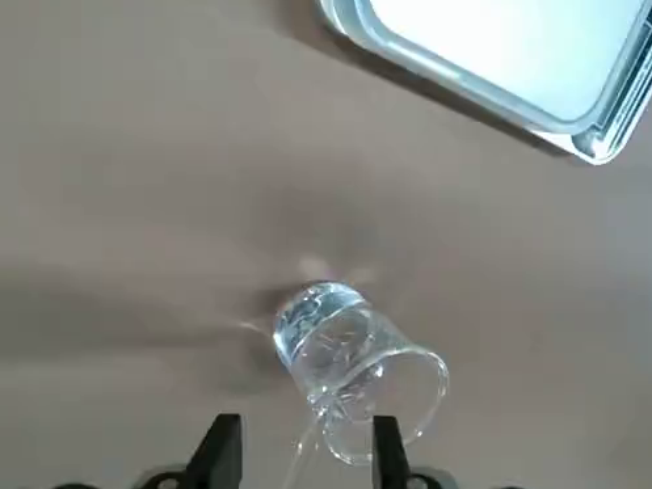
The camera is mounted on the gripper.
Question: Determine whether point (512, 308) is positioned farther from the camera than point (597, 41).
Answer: yes

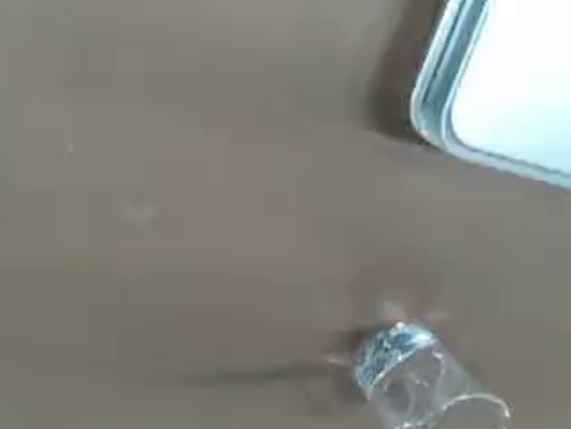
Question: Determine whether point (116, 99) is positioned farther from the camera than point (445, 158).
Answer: no

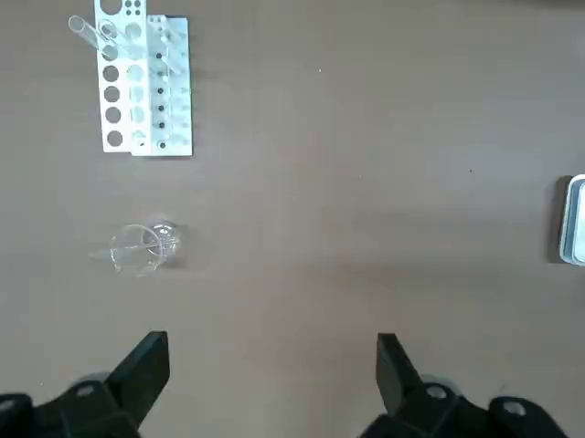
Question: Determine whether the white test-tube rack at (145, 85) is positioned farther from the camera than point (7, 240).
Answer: no

